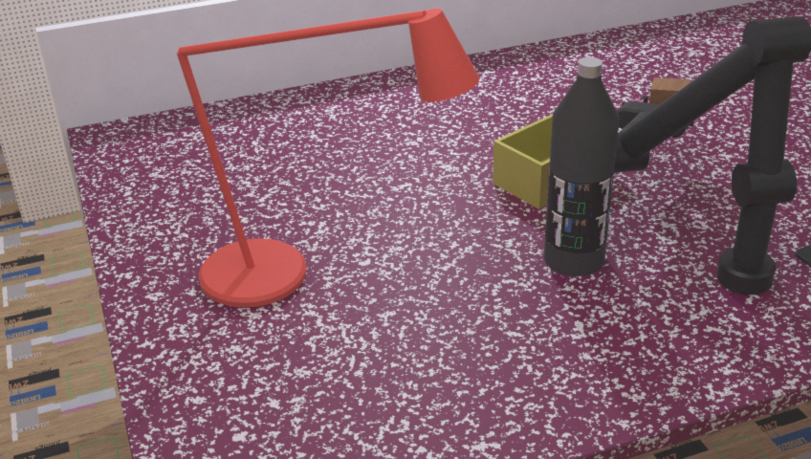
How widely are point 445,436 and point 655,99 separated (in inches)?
27.56

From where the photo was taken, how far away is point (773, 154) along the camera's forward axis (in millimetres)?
1282

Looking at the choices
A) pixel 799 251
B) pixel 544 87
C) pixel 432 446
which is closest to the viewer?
pixel 432 446

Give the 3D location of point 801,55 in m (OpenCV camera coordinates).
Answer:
(0.486, -0.213, 1.233)

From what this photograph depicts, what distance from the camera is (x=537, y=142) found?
5.464 feet

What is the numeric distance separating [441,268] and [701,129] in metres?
0.61

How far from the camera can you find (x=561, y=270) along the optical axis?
1.43 metres

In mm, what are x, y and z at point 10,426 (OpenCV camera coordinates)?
(-882, 438, 2240)

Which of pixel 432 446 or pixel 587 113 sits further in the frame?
pixel 587 113

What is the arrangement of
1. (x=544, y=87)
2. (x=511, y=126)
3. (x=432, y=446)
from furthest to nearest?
(x=544, y=87), (x=511, y=126), (x=432, y=446)

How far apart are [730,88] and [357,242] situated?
57.5cm

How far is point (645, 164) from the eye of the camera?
1.43 metres

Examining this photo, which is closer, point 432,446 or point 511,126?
point 432,446

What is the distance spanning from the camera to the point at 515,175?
1590 millimetres

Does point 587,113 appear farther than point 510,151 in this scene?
No

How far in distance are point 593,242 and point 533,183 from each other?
0.20 meters

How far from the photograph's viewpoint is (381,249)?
1497mm

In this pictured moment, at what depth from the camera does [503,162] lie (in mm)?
1599

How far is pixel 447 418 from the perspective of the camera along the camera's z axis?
120.3 centimetres

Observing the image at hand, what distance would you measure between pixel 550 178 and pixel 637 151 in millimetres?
133

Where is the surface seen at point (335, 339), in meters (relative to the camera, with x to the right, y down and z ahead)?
(-0.093, 0.146, 1.328)

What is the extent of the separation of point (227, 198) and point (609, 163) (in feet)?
1.71

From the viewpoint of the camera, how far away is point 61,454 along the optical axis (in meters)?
2.16
